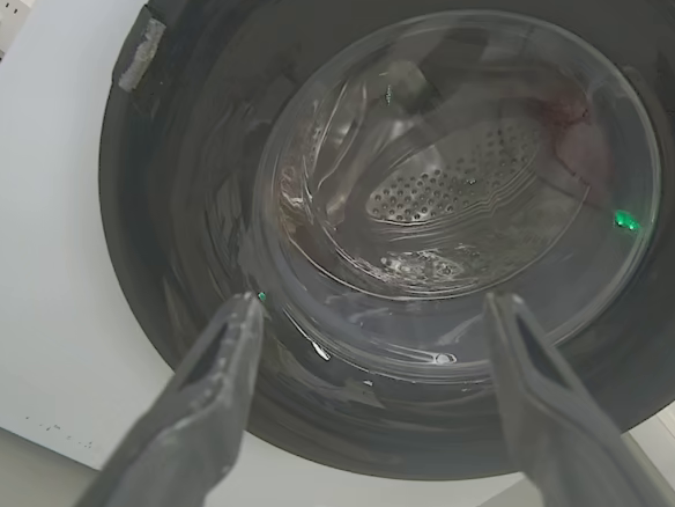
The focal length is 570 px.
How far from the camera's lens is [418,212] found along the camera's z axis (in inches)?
19.28

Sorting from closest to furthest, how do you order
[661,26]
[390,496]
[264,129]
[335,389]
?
[661,26], [264,129], [335,389], [390,496]

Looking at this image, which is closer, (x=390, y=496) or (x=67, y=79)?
(x=67, y=79)

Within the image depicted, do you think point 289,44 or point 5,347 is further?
point 5,347

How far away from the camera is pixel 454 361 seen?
51.1 cm

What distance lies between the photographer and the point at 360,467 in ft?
1.684

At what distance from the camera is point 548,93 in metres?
0.402

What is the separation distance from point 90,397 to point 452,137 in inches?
16.26

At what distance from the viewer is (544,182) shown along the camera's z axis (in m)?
0.455

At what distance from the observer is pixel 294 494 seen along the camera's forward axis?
62.4cm

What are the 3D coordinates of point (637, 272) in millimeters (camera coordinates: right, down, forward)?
(241, 15, 437)

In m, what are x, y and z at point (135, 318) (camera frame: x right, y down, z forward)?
(-0.156, 0.051, 0.456)

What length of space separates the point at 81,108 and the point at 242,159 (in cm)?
11.3

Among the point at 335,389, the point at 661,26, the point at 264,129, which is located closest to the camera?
the point at 661,26

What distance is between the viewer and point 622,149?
0.402 meters

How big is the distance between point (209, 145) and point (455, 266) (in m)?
0.243

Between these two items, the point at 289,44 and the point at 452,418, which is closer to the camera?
the point at 289,44

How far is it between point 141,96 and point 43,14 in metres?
0.083

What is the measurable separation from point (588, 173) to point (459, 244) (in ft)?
0.409

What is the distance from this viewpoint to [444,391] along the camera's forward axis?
0.500 metres

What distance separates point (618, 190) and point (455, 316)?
7.21 inches

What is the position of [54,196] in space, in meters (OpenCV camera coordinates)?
(-0.210, -0.043, 0.444)

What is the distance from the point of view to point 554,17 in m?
0.349
